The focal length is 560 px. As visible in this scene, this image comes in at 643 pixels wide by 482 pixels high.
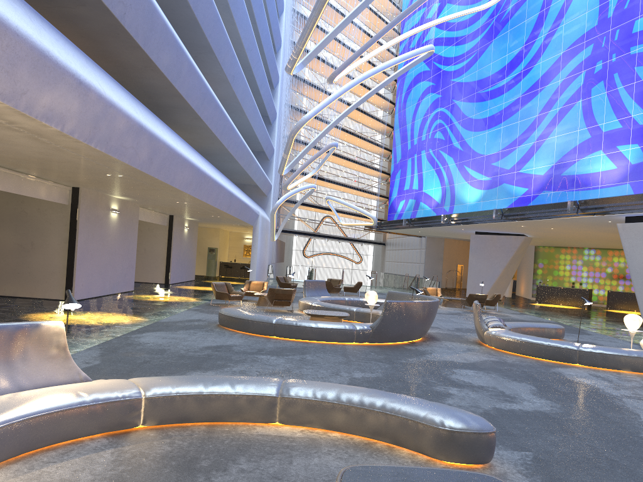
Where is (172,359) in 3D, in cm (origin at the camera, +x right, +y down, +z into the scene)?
(-238, 160, 893)

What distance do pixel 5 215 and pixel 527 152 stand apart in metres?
22.5

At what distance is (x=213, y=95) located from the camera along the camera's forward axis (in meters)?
17.8

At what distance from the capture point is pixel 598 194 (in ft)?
74.5

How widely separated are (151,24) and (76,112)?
4052 millimetres

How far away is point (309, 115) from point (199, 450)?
833 inches

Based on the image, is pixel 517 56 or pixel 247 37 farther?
pixel 517 56

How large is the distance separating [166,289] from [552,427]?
20.3m

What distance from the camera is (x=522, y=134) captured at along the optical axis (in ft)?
90.6

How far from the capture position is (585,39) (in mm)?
23959

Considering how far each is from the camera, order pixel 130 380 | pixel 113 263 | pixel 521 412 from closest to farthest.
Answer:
pixel 130 380
pixel 521 412
pixel 113 263

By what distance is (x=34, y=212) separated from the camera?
1675 centimetres

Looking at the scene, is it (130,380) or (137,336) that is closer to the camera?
(130,380)

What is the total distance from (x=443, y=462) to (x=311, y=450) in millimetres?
1207

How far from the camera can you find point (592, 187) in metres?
23.0

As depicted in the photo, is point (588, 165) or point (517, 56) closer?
point (588, 165)

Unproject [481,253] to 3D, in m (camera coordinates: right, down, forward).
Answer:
(9.83, -0.38, 34.11)

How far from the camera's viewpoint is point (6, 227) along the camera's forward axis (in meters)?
16.8

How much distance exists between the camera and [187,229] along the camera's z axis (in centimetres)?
3034

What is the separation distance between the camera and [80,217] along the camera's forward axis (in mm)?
16787

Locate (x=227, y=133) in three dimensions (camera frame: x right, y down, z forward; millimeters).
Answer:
(-3640, -4888, 21578)

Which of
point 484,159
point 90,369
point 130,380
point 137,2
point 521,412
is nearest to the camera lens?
point 130,380

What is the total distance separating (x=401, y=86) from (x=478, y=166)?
13461 mm
